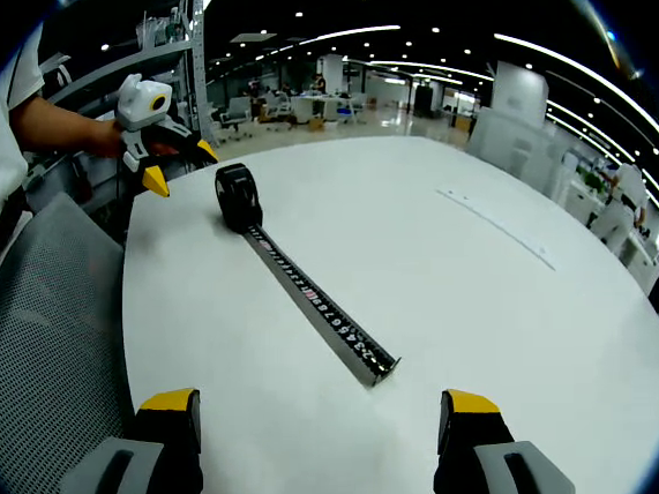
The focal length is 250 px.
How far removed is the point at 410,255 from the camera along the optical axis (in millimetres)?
291

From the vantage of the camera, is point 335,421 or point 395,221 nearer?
point 335,421

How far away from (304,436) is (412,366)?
0.104 metres

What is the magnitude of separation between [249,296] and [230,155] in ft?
10.719

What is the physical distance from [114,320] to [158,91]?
0.310 meters

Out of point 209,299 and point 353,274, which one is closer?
point 209,299

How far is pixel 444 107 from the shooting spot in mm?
5003

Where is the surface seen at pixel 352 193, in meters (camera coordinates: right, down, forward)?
(0.040, -0.093, 0.416)

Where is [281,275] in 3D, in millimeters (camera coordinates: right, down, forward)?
(-50, 29, 246)

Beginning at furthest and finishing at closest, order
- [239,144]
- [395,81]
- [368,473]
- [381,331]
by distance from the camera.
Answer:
[395,81], [239,144], [381,331], [368,473]

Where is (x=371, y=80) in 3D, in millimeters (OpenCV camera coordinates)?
(1045, -4160, 4977)

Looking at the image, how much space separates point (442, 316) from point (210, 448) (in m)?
0.236

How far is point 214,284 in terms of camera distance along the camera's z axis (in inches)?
9.30

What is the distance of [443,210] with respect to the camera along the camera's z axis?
397mm

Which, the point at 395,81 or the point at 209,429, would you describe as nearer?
the point at 209,429

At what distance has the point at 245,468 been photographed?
105mm

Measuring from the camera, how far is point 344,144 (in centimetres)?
68.1

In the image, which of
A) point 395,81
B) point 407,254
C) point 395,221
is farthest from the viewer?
point 395,81

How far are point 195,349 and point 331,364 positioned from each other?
0.119 meters

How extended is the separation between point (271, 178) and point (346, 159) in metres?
0.204

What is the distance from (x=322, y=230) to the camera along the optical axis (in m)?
0.321

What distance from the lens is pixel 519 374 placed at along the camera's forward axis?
0.163 metres

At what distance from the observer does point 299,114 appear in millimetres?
4247
